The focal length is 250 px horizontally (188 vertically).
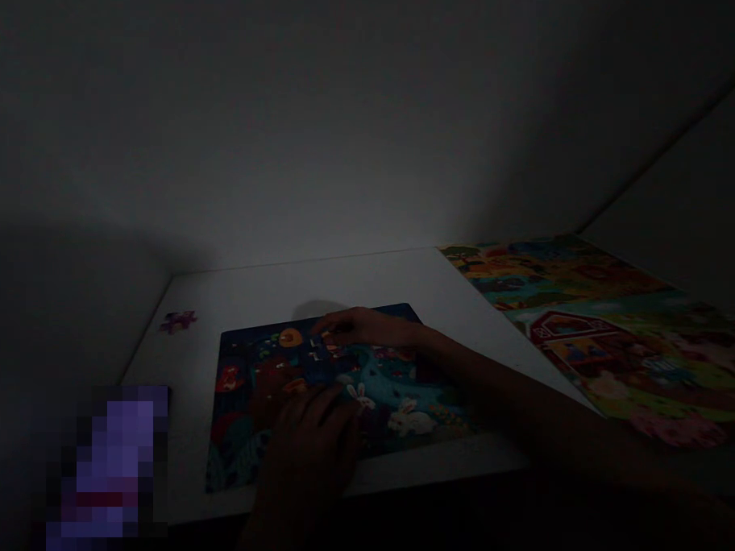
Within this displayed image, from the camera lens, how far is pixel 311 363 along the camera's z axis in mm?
334

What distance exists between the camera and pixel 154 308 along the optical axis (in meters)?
0.40

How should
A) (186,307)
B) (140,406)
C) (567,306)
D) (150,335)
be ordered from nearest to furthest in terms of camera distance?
(140,406) → (150,335) → (186,307) → (567,306)

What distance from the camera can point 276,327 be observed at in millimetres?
383

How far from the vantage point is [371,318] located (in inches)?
13.04

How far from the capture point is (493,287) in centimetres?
49.6

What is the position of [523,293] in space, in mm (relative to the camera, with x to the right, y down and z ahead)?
(264, 44, 489)

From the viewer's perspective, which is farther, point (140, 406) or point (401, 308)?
point (401, 308)

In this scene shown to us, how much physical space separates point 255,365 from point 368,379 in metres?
0.16

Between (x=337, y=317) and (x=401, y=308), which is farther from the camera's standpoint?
(x=401, y=308)

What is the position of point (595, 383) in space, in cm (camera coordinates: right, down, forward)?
(27.5, 17.9, 35.6)

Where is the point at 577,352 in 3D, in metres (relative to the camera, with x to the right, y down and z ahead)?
(0.281, 0.142, 0.395)

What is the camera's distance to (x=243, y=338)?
358 mm

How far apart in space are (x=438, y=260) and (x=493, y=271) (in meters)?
0.10

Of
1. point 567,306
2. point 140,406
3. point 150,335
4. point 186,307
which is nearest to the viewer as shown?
point 140,406

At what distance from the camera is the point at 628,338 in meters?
0.42

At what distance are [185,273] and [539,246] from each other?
2.506ft

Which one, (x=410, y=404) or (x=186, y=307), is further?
(x=186, y=307)

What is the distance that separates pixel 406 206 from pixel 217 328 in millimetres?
498

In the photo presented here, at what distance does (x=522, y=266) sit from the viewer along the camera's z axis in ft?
1.81

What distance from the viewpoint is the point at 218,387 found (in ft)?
0.97

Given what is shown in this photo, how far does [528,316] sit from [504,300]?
0.05 meters

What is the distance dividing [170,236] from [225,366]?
1.187ft
